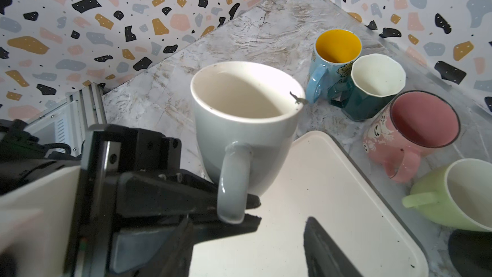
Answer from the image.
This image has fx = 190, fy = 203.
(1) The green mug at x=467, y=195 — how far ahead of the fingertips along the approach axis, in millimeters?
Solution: About 140 mm
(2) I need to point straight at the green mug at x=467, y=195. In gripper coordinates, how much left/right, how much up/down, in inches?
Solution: Right: 12.9 in and down: 5.3 in
